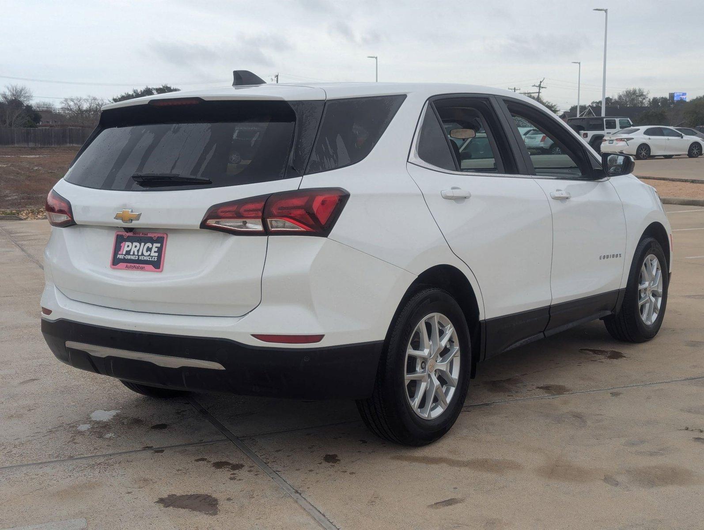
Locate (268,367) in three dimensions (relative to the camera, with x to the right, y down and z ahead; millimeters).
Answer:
(-341, 416, 3301)

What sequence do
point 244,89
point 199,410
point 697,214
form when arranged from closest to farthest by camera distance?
point 244,89 < point 199,410 < point 697,214

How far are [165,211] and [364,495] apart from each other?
1446 mm

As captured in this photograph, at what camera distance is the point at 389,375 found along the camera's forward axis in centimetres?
357

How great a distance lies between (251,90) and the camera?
145 inches

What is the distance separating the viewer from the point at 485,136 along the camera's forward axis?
4.47 m

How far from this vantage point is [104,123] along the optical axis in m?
4.07

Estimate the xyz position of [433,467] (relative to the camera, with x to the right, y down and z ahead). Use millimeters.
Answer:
(368, 909, 3648)

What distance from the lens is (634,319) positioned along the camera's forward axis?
18.6 feet

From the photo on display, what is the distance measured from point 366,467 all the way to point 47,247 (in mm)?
1956

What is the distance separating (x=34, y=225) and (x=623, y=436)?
13.9 m

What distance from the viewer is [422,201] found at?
376 cm

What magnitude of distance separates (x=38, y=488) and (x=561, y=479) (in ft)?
7.34

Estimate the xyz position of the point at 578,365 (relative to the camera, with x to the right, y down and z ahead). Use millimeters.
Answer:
(1497, 662, 5367)

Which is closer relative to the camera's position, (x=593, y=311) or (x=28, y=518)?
(x=28, y=518)

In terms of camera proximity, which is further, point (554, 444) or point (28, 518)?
point (554, 444)

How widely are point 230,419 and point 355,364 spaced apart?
4.06 feet

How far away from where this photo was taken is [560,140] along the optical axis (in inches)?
202

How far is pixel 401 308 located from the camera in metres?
3.65

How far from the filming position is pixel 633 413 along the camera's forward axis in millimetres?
4301

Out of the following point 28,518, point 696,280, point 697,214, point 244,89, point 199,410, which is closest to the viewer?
point 28,518

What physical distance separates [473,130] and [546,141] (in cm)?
93

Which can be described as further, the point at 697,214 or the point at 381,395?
the point at 697,214
